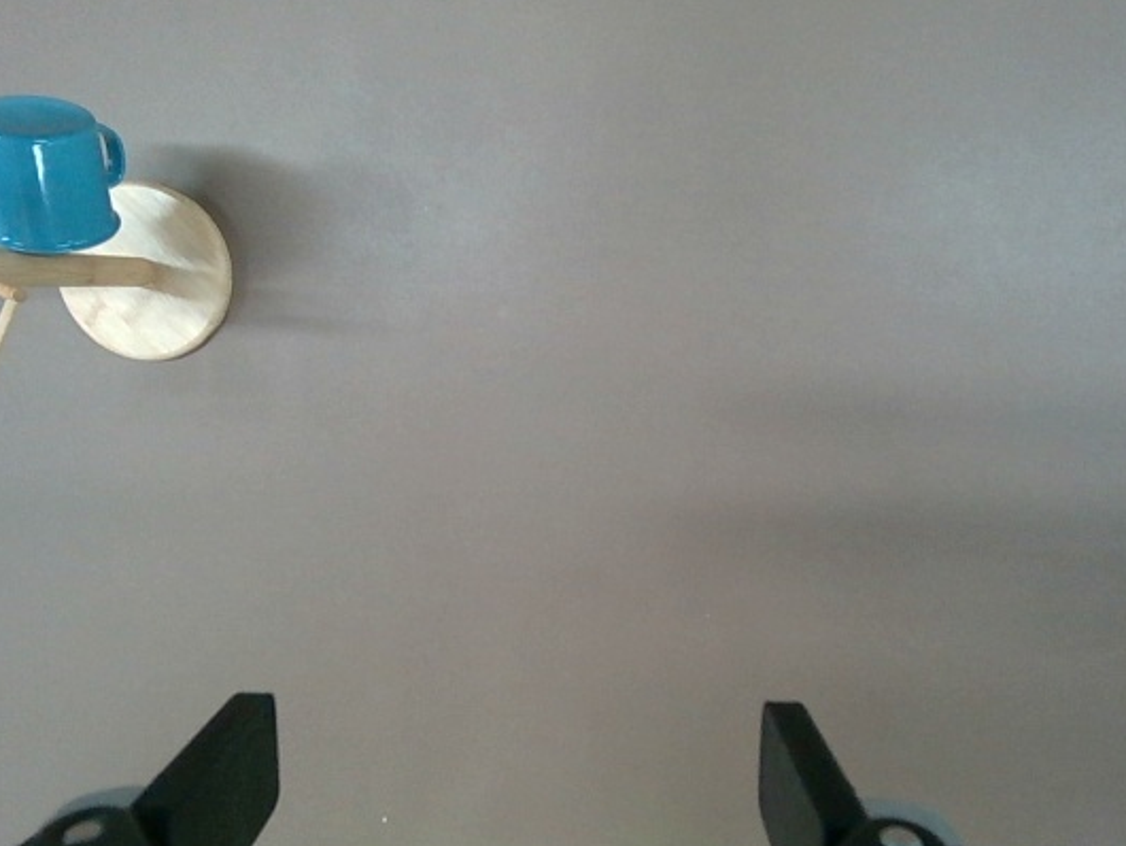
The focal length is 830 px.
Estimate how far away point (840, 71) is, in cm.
57.2
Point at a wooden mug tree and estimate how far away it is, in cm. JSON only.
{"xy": [151, 300], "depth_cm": 60.8}
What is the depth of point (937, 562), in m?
0.633
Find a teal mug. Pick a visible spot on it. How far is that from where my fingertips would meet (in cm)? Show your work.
Where the fingertips would meet: at (520, 747), depth ≈ 16.4 cm
Teal mug: at (45, 173), depth ≈ 45.5 cm
Ahead = object depth - fingertip depth = 45.5 - 16.4 = 29.1 cm
Right of the fingertips ≈ -28.3 cm
Down from the fingertips ≈ -20.9 cm
Straight-line distance = √(ahead² + right² + down²) = √(29.1² + (-28.3)² + (-20.9)²) = 45.7 cm
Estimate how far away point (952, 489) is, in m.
0.622
